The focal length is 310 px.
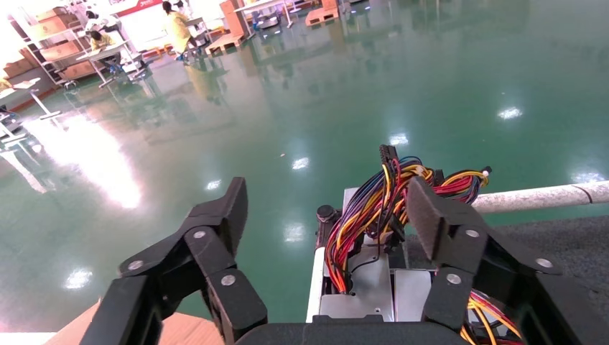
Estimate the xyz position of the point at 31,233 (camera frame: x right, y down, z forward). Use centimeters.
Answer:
(-212.7, 44.4, 239.8)

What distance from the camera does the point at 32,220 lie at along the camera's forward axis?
256.0cm

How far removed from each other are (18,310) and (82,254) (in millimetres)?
405

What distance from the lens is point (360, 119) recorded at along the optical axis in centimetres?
249.8

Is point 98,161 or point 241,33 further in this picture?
point 241,33

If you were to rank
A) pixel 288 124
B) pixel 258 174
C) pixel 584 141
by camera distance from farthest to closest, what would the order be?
pixel 288 124 > pixel 258 174 > pixel 584 141

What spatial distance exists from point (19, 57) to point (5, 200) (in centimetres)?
401.1

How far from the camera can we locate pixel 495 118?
2050 millimetres

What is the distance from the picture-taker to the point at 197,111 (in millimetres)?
3591

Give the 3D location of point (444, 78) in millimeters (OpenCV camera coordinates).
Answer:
(1185, -839, 2690)

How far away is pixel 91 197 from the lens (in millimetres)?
2613

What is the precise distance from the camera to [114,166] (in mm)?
2979

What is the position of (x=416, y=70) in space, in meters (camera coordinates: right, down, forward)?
(1.043, -0.996, 2.958)

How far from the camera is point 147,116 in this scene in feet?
12.773

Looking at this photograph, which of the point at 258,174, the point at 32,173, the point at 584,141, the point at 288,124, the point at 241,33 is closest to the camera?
the point at 584,141

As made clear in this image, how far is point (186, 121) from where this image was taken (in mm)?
3434

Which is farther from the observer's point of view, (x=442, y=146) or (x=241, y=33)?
(x=241, y=33)

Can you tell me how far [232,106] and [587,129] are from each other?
2.989 m

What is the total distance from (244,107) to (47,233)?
2003 millimetres

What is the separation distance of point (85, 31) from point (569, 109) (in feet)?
23.528

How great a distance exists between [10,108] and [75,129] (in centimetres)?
238.6

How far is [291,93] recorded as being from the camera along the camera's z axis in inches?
129.91

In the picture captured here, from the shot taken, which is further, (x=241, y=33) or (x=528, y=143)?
(x=241, y=33)
